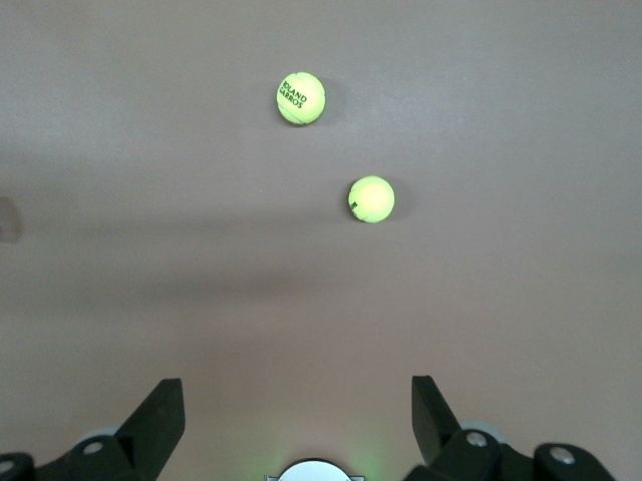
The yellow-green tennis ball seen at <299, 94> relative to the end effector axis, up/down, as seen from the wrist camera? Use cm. up: 21.5
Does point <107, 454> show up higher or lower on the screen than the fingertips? lower
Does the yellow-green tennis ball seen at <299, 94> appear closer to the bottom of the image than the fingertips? no
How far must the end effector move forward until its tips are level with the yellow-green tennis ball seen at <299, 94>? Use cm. 38.2
